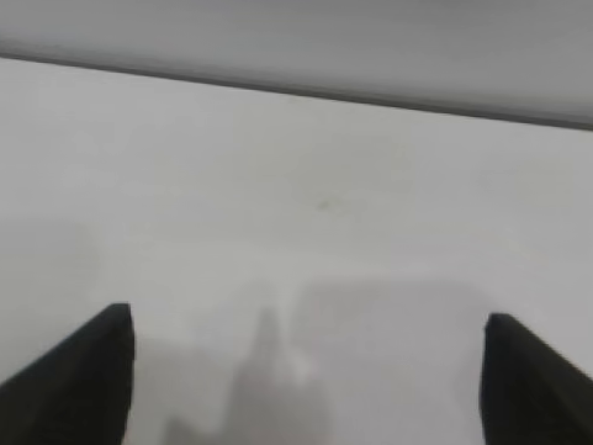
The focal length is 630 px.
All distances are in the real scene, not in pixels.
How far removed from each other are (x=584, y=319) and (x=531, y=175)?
0.069 meters

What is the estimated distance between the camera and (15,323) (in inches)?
12.37

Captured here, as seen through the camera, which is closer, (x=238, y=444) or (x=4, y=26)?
(x=238, y=444)

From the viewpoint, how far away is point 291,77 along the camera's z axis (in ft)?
1.130

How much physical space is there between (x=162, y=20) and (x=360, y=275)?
0.563 feet

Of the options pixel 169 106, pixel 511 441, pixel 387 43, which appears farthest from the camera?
pixel 169 106

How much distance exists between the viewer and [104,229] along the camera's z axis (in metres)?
0.323

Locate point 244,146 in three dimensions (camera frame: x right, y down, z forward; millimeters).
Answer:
(-27, -40, 325)

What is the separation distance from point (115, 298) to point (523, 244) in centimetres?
19.2

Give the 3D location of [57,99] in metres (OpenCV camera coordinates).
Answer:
(-0.134, -0.070, 0.359)

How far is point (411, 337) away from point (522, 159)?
3.98 inches

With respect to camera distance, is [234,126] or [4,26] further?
[4,26]

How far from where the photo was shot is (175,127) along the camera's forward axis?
1.105 ft

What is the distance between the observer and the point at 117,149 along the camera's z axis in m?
0.338

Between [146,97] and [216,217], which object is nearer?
[216,217]

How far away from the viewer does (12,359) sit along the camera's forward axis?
0.308 m

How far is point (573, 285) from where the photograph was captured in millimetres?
273

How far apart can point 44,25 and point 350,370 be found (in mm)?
255

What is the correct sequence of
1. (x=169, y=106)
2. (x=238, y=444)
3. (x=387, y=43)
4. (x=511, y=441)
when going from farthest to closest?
1. (x=169, y=106)
2. (x=387, y=43)
3. (x=238, y=444)
4. (x=511, y=441)

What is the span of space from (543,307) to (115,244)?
0.203m

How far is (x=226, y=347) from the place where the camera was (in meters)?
0.291

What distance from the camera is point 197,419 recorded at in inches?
11.14

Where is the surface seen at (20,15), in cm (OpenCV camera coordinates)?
(-15.6, -11.8, 36.1)
